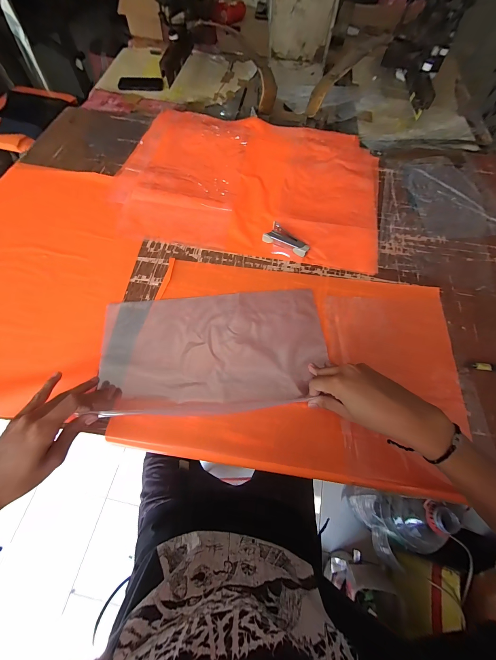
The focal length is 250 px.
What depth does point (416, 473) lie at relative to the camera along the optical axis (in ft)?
1.012

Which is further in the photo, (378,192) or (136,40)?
(136,40)

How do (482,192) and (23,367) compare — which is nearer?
(23,367)

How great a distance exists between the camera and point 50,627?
913 mm

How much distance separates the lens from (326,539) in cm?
101.6

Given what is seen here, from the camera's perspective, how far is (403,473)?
0.314 m

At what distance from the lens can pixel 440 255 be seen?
49.8 cm

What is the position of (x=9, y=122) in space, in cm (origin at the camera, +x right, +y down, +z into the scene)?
(-137.8, -120.5, 142.2)

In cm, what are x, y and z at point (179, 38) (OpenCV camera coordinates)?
(-19.5, -82.5, 69.5)

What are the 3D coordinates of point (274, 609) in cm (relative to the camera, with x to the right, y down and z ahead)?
(3.1, 33.5, 29.4)

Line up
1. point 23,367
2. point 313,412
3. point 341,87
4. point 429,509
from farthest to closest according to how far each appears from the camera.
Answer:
point 341,87 → point 429,509 → point 23,367 → point 313,412

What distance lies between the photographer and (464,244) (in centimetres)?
51.2

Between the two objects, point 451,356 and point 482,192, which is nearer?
point 451,356

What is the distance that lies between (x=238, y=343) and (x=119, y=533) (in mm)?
1211

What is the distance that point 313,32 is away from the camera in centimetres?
69.4

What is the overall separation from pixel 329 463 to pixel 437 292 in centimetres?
36.6

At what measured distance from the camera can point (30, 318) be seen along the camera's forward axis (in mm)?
428

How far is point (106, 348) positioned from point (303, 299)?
0.336 meters

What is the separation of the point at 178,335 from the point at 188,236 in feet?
0.713

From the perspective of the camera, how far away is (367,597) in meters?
0.737

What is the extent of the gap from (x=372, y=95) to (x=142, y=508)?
133.4 centimetres

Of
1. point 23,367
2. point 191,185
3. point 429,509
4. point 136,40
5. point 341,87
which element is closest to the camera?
point 23,367

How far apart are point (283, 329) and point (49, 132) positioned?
0.806 m
